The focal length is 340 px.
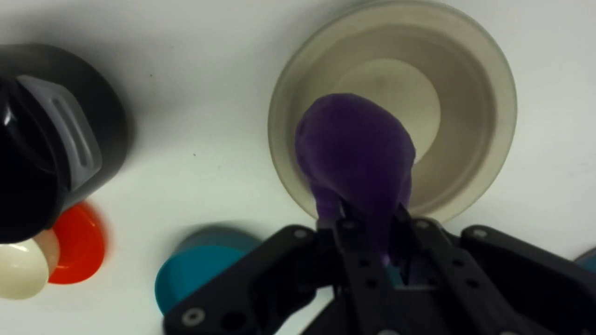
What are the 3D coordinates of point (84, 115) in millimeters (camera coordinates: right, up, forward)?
(-113, 28, 179)

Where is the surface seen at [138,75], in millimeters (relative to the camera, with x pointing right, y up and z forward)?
(-115, 67, 243)

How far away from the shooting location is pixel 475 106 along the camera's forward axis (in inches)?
9.08

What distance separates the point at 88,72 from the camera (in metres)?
0.22

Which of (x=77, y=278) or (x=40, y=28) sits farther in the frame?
(x=77, y=278)

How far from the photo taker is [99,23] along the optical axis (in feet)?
0.76

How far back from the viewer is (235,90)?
24.5cm

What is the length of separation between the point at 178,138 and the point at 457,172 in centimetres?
20.8

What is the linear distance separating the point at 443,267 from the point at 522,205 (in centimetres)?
22.5

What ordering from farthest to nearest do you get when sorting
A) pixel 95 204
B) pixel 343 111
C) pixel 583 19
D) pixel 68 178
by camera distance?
pixel 95 204
pixel 583 19
pixel 68 178
pixel 343 111

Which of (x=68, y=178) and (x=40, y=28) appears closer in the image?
(x=68, y=178)

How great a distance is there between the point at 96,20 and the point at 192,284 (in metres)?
0.22

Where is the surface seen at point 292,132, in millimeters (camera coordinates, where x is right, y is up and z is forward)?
(-5, 25, 231)

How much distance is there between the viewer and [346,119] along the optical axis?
16.1 centimetres

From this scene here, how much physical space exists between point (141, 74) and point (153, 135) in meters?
0.04

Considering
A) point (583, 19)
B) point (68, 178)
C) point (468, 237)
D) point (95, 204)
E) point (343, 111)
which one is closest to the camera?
point (468, 237)

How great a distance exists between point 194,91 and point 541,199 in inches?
11.03

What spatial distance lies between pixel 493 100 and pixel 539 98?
4.5 centimetres

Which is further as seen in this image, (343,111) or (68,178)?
(68,178)

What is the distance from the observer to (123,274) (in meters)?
0.32

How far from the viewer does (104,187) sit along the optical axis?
0.915 ft

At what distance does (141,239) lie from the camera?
0.981 ft

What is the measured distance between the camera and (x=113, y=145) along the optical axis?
0.23m
